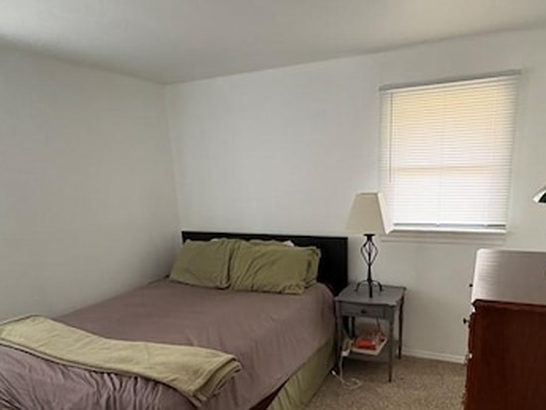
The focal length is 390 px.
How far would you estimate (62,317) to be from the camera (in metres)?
2.52

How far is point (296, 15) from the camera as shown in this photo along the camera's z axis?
2.23m

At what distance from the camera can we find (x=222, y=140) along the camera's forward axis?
3.56 m

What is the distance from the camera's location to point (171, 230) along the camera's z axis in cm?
383

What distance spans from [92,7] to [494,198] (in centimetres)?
254

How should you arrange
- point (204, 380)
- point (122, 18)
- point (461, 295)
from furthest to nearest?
point (461, 295)
point (122, 18)
point (204, 380)

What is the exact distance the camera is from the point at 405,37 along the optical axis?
258 centimetres

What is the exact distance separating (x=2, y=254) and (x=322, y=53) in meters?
2.45

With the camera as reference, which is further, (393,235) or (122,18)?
(393,235)

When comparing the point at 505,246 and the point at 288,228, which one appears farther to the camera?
the point at 288,228

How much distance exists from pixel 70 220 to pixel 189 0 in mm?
1776

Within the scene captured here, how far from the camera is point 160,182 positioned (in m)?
3.73

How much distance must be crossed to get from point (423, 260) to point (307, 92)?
1.53 meters

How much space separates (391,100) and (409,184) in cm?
59

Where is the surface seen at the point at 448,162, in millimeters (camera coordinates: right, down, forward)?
(1233, -280, 2715)

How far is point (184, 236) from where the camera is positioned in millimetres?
3841

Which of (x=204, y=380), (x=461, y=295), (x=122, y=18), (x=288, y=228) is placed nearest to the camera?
(x=204, y=380)

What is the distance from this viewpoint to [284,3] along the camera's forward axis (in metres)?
2.09

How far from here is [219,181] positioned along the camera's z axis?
3627 mm

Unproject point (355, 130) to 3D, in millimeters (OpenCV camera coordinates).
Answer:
(629, -521, 3001)

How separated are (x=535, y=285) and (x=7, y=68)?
311 centimetres

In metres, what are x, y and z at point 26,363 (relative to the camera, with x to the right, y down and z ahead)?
(-1.13, 0.75, 1.84)
